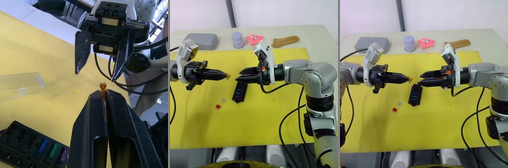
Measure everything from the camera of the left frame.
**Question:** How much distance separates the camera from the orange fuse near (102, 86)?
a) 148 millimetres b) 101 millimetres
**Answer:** b

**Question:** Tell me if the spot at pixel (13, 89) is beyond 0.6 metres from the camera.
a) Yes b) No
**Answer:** b

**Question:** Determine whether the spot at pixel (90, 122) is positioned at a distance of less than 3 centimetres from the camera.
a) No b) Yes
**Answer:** a

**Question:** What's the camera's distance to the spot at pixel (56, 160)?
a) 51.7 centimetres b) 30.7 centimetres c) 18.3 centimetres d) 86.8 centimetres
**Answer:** c

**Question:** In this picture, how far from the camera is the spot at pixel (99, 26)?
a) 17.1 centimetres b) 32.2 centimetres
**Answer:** a

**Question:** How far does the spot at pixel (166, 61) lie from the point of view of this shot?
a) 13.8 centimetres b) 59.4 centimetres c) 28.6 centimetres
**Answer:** c

